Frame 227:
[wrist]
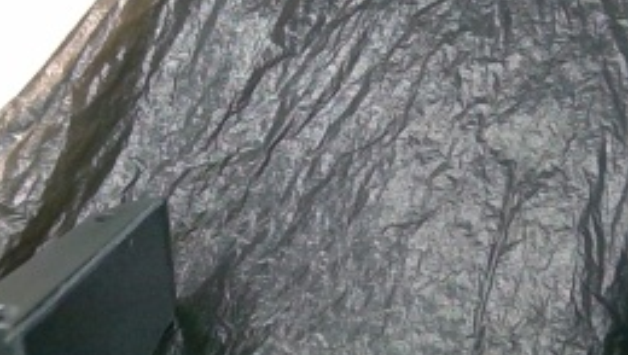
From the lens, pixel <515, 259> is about 8.9 cm away.
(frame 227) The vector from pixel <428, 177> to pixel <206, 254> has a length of 4.3 cm.
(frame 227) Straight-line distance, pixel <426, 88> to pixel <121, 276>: 6.8 cm.
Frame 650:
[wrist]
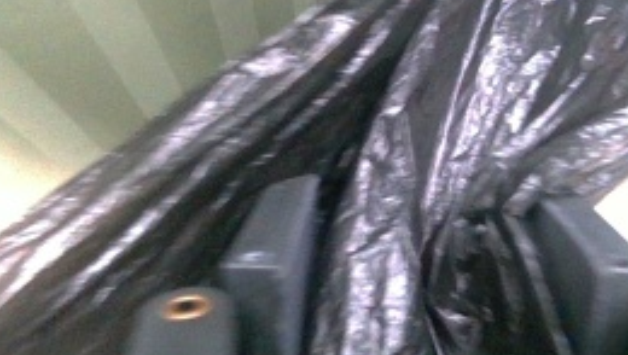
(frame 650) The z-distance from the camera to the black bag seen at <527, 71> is 10.9 cm.
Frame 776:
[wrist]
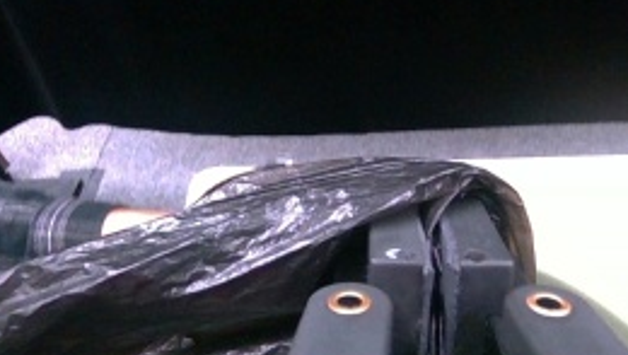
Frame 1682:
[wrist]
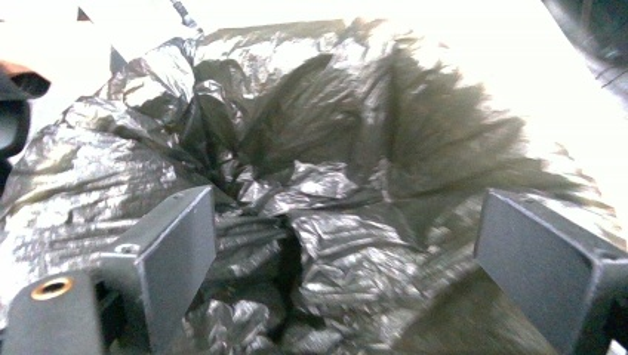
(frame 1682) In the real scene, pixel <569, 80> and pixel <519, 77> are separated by 6.5 cm, point to point.
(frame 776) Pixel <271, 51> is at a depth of 121.6 cm.
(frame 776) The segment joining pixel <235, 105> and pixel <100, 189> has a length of 54.5 cm.
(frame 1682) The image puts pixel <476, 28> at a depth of 42.1 cm.
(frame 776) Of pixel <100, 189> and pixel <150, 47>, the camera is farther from pixel <100, 189>.
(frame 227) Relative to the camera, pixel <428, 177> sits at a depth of 9.8 cm.
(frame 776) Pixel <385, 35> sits 116.5 cm from the camera.
